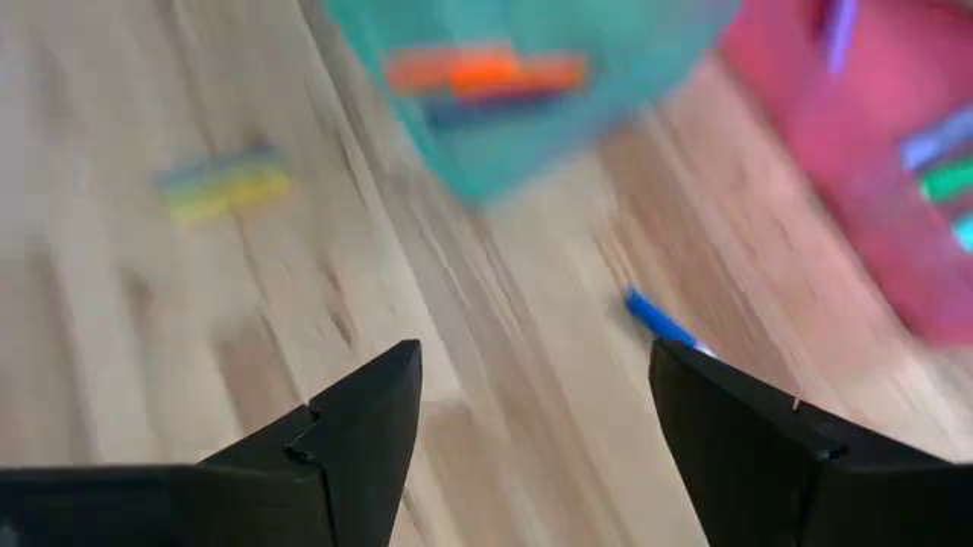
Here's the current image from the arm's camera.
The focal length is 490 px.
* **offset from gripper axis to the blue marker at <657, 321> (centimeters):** right: 7.8, then down: 6.3
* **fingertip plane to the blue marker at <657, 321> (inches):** 5.8
